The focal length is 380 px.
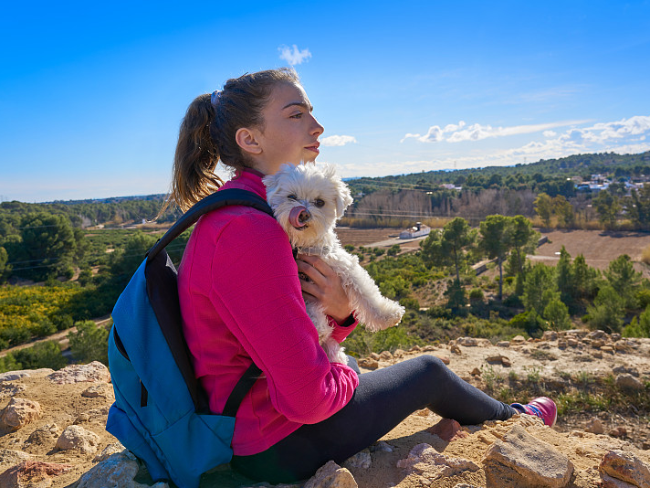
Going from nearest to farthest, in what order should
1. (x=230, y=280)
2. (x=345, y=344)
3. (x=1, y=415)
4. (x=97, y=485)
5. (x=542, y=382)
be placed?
(x=230, y=280) < (x=97, y=485) < (x=1, y=415) < (x=542, y=382) < (x=345, y=344)

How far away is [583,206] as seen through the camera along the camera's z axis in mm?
55316

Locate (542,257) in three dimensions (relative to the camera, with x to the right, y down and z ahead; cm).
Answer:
(2390, 145, 4180)

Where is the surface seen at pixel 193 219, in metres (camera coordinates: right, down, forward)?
(-0.49, -0.09, 1.45)

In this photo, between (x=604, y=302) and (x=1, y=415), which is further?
(x=604, y=302)

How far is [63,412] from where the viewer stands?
3398mm

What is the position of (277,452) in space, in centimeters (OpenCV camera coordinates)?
(-20, 87, 162)

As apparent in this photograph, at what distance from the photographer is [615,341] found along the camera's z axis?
6411 millimetres

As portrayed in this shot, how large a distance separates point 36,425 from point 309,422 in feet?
9.64

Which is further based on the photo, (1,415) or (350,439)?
(1,415)

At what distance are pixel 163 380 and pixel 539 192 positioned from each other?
218ft

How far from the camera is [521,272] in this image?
27.7 m

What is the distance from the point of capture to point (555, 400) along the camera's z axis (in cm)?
453

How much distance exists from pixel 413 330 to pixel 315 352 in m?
19.6

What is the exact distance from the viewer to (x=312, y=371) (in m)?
1.32

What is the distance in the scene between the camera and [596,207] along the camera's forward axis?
52.5 metres

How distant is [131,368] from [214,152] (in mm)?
1121

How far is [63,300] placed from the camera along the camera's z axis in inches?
1204

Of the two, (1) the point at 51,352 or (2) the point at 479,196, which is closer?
(1) the point at 51,352

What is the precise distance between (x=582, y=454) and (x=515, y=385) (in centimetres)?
289

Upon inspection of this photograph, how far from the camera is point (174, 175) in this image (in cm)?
203

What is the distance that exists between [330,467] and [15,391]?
3.79 m

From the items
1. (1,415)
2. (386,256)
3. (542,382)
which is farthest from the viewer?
(386,256)
